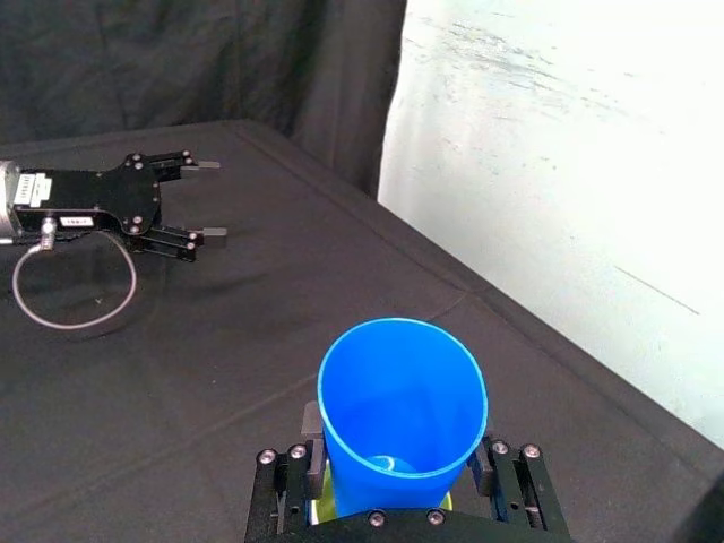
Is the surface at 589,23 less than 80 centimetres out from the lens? Yep.
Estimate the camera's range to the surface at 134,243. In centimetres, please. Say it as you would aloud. Thirty-five centimetres.
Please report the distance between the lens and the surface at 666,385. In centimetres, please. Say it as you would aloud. Sixty-three centimetres.
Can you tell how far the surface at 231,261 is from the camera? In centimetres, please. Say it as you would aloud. Forty-eight centimetres.
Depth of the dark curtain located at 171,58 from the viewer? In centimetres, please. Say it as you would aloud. Sixty-nine centimetres.
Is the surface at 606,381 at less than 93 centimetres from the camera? Yep.
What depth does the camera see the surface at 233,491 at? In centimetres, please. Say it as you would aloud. Twenty-nine centimetres.
